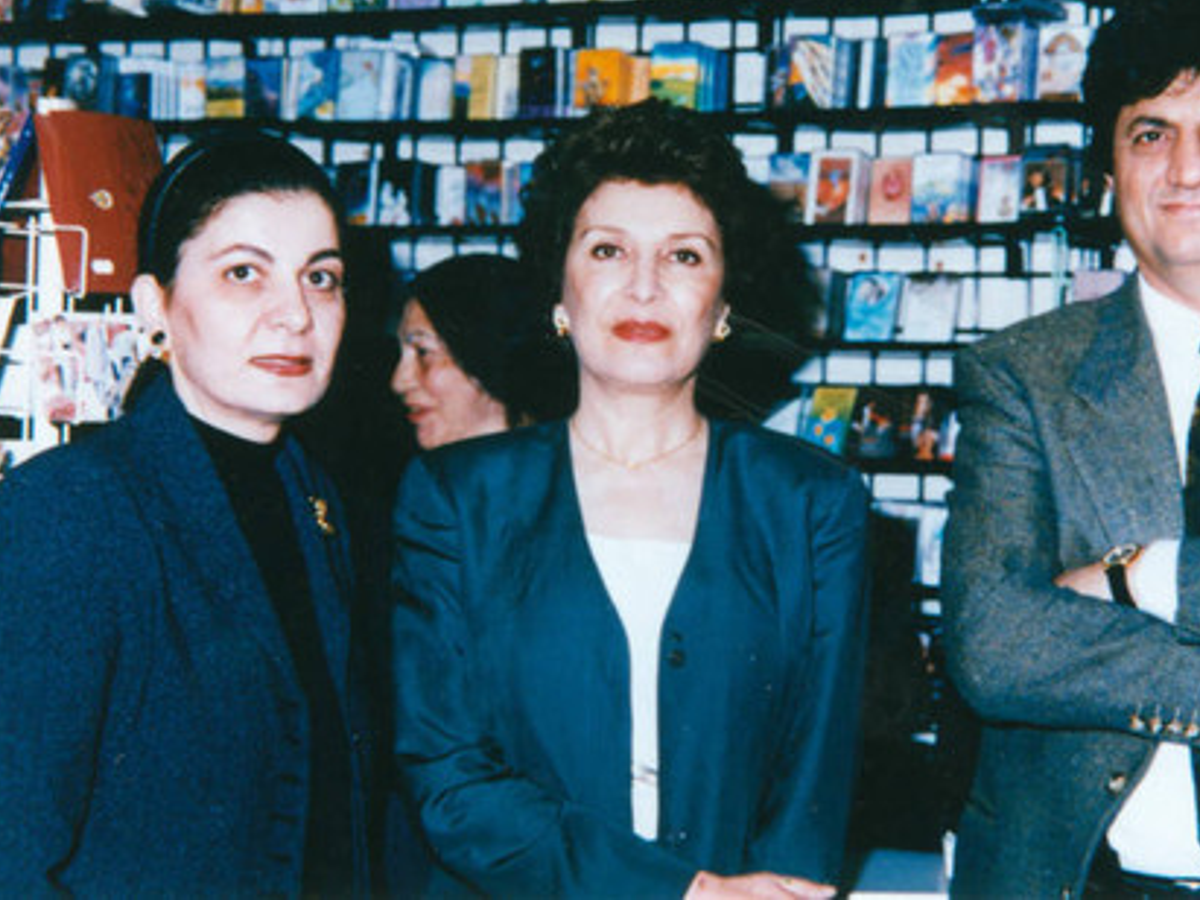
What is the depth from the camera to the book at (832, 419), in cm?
446.9
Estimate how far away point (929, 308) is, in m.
4.535
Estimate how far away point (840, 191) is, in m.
4.586
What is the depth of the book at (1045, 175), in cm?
432.8
